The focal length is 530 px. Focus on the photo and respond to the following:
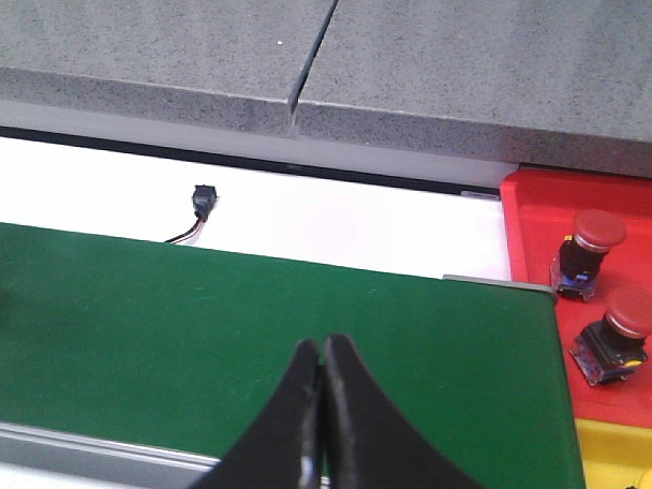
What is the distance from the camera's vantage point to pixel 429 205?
535 mm

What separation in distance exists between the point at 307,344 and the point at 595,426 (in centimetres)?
31.3

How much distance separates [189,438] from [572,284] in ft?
1.05

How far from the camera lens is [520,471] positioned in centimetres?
29.3

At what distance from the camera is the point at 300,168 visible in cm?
56.7

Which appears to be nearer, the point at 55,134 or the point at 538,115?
the point at 538,115

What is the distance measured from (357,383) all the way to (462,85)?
47.2cm

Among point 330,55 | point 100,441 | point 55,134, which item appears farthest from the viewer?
point 55,134

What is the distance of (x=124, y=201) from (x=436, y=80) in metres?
0.33

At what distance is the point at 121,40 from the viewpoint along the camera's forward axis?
55.4 centimetres

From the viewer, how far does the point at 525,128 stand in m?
0.47

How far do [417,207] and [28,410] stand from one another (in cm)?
37.1

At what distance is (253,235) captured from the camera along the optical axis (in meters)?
0.50

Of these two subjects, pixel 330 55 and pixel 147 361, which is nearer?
pixel 147 361

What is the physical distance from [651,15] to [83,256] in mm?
676

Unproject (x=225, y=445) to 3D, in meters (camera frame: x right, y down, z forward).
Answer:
(-0.056, 0.112, 0.298)

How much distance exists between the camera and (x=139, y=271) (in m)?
0.38

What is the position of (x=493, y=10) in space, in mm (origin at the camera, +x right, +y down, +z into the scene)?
(199, -279, 632)

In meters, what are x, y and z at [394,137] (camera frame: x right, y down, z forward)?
(0.064, -0.101, 0.498)

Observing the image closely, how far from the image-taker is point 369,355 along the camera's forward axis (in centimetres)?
33.8

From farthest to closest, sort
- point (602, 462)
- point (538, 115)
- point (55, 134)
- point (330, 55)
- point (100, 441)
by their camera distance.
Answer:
point (55, 134) → point (330, 55) → point (538, 115) → point (602, 462) → point (100, 441)

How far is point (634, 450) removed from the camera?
1.164 feet

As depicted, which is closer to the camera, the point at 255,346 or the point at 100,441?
the point at 100,441
